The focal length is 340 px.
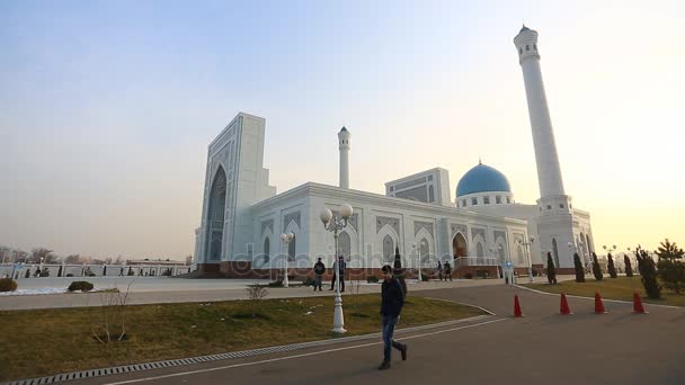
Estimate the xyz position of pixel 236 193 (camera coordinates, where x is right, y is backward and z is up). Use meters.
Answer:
(-10.46, -33.81, -0.06)

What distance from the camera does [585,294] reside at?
18266mm

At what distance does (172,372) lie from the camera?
5.36 meters

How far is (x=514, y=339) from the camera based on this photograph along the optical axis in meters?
7.64

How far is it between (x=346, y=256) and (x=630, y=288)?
62.1ft

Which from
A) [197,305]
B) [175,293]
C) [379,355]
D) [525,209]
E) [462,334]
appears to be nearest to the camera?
[379,355]

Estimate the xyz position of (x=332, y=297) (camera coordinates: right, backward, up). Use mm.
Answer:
(-384, -13781, -4219)

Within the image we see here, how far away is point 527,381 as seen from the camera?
461 cm

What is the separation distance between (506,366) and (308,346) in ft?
12.4

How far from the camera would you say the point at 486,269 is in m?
37.2

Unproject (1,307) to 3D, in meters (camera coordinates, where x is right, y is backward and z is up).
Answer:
(-8.78, -8.86, -2.97)

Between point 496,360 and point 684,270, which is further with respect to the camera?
point 684,270

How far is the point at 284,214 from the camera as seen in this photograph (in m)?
29.1

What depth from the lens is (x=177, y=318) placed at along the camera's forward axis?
875 centimetres

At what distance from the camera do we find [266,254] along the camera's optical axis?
3153 centimetres

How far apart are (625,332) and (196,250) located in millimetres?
41581

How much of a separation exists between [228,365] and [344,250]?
71.7 ft

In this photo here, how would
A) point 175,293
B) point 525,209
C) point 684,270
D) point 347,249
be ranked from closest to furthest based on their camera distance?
point 175,293 → point 684,270 → point 347,249 → point 525,209

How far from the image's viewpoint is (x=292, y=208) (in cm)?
2809

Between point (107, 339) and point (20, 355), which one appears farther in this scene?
point (107, 339)

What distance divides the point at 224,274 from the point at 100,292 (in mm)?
20490

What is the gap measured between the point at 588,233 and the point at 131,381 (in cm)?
6010

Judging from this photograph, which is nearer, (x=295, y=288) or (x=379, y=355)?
(x=379, y=355)
